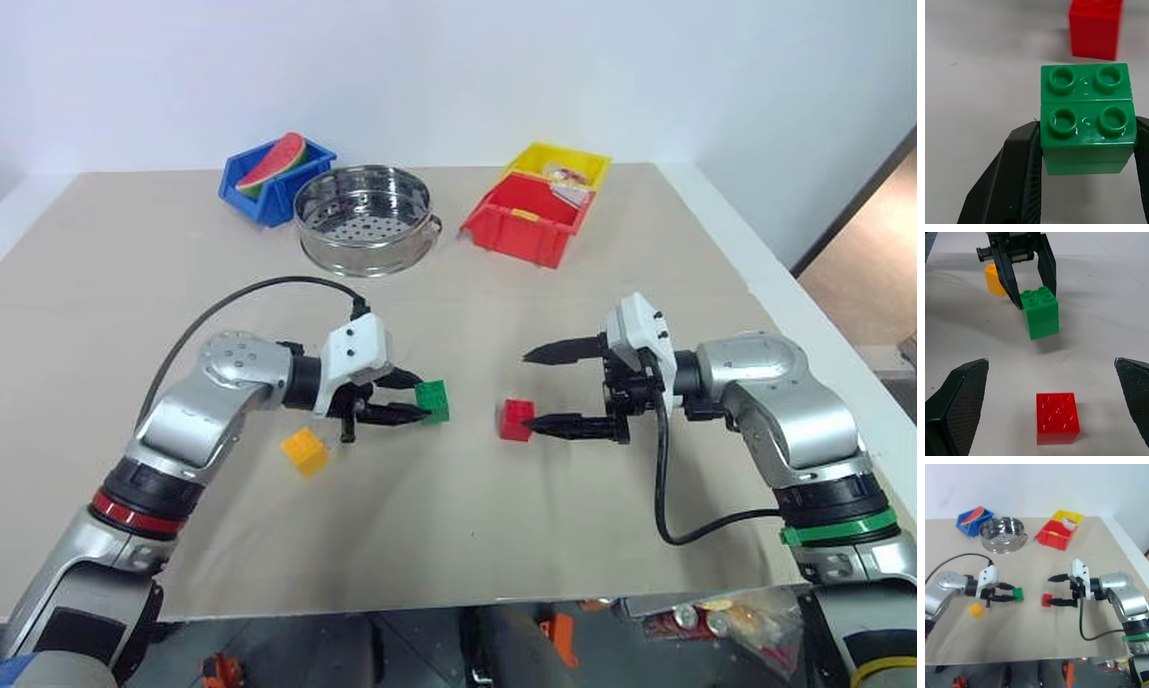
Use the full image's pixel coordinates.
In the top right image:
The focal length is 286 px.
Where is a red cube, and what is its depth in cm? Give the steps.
Pixel: (1097, 19)
Edge pixels: (1068, 15), (1120, 21)
Size in pixels = √((1120 − 1068)² + (21 − 15)²) = 52 px
Real size ≈ 3.0 cm
Depth = focal length × real size ÷ size in pixels = 286 × 3.0 ÷ 52 = 16.5 cm
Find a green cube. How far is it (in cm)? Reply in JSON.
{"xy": [1087, 117], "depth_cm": 9.5}
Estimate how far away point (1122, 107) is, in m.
0.093
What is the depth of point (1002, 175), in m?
0.069
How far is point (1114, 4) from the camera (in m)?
0.164
